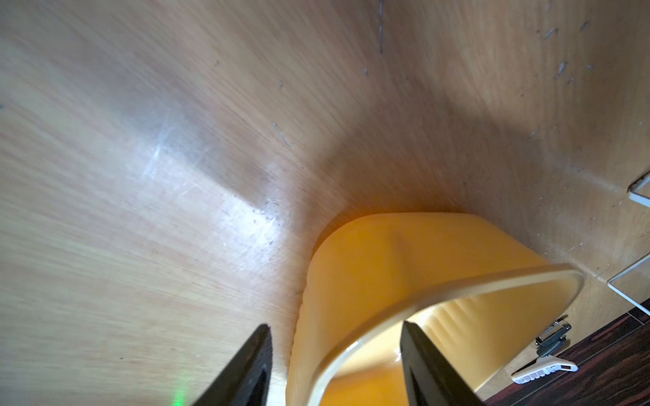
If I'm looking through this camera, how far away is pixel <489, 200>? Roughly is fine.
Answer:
7 inches
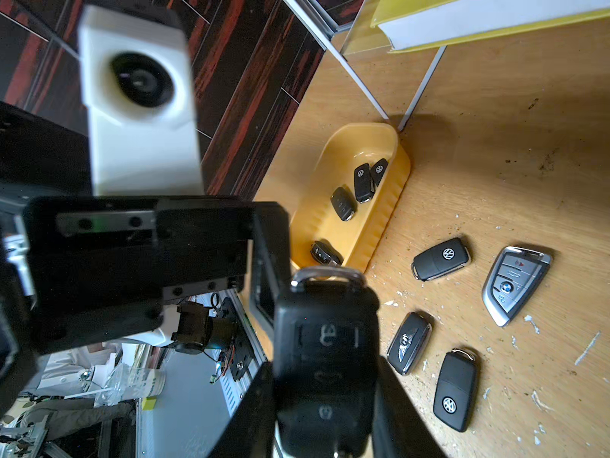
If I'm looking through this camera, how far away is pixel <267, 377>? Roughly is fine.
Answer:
3 inches
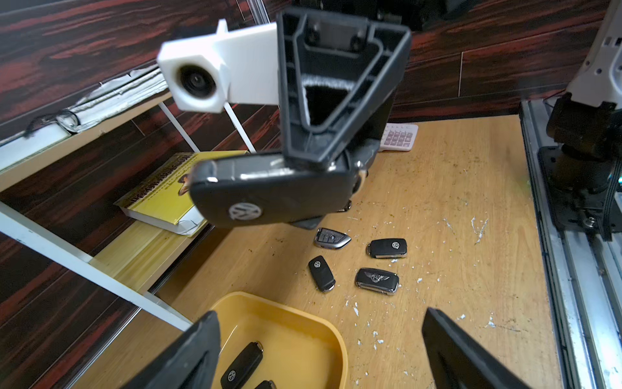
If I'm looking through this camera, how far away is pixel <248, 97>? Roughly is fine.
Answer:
6 inches
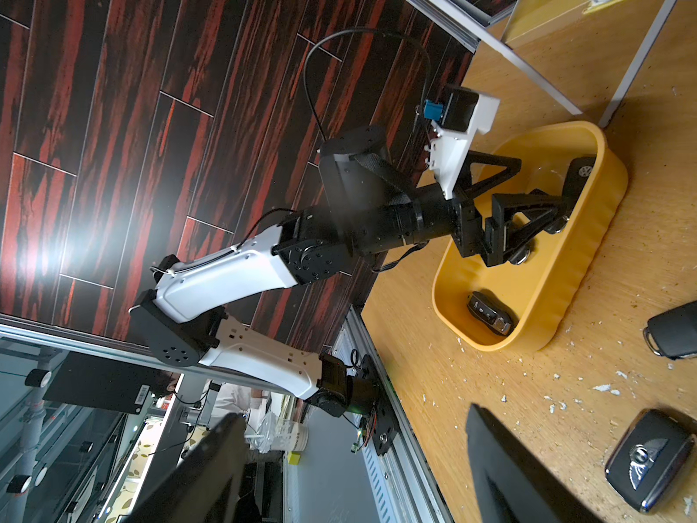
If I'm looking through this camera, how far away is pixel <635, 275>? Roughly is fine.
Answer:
11 inches
